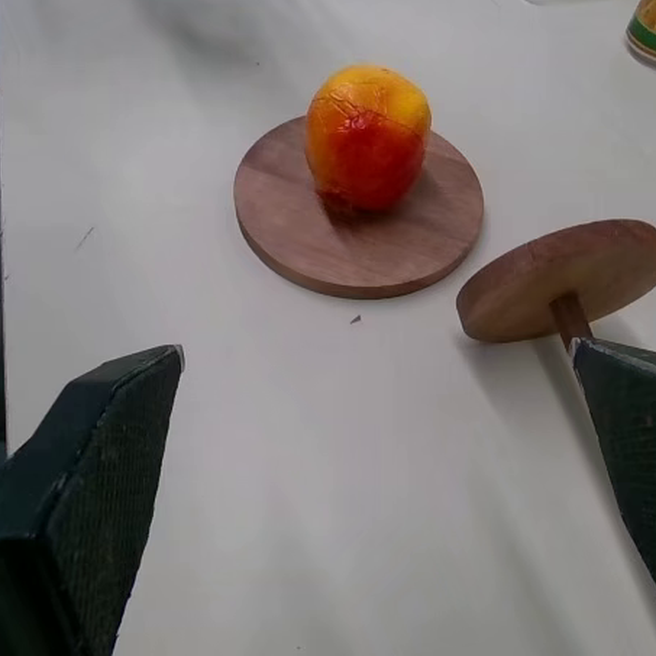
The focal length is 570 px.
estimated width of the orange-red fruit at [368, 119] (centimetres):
5.9
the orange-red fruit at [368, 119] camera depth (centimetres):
27.1
